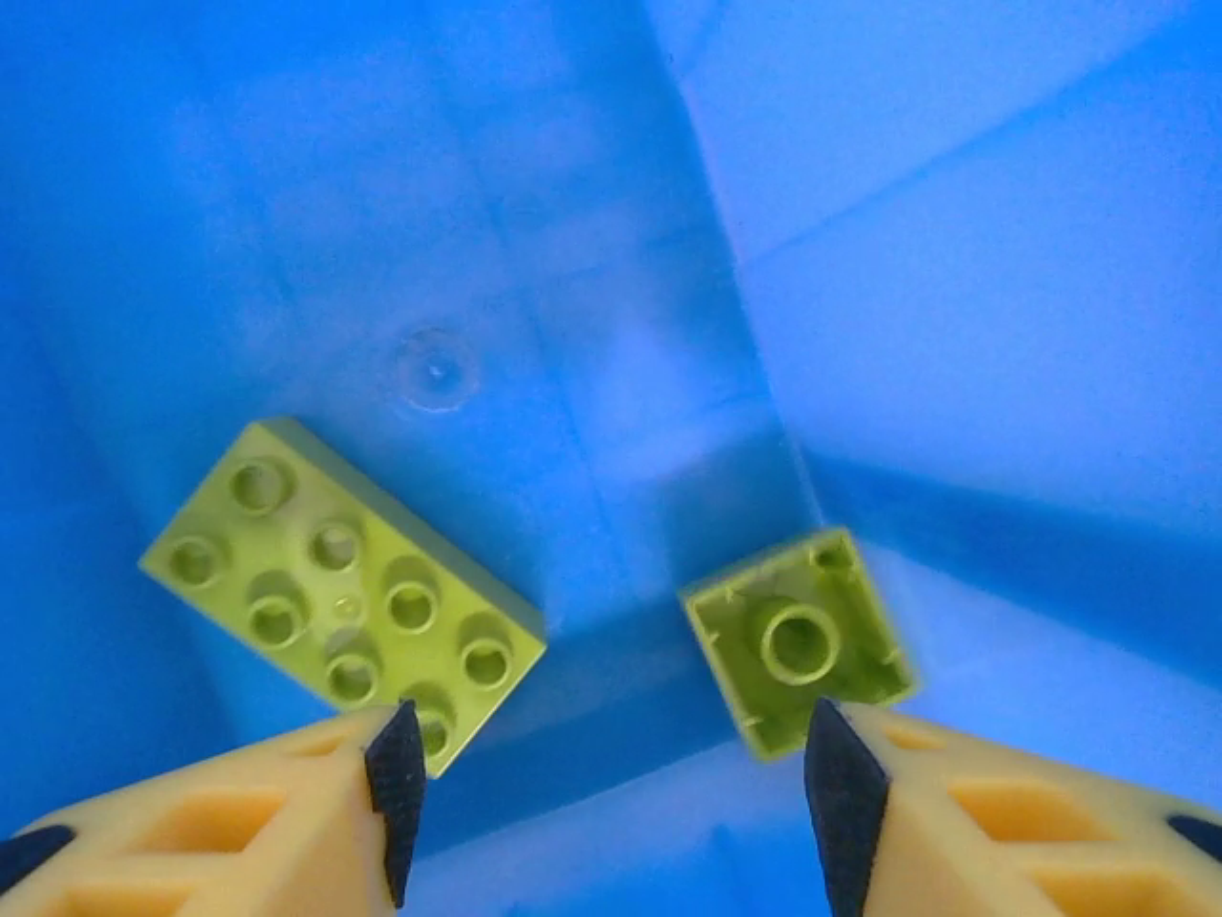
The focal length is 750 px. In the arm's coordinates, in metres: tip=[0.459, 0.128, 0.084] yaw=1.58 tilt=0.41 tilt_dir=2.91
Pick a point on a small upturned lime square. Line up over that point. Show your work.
Small upturned lime square: at (799, 640)
Going straight down, the gripper lands at: (582, 617)
Error right in the image ~ 0.038 m
Error up in the image ~ -0.001 m
Image right, in the arm's axes = (cos(yaw), sin(yaw)) = (cos(1.58), sin(1.58)) = (-0.009, 1.000)
Image up, in the arm's axes = (-sin(yaw), cos(yaw)) = (-1.000, -0.009)
Move = error right * image right + error up * image up = 0.038 * (-0.009, 1.000) + (-0.001) * (-1.000, -0.009) = (0.001, 0.038) m
Target = tip + move = (0.459, 0.128) + (0.001, 0.038) = (0.460, 0.166) m
Distance to move = sqrt(0.001**2 + 0.038**2) = 0.038 m
Lined up before moving (within 0.02 m)? 0.038 >= 0.02, so no
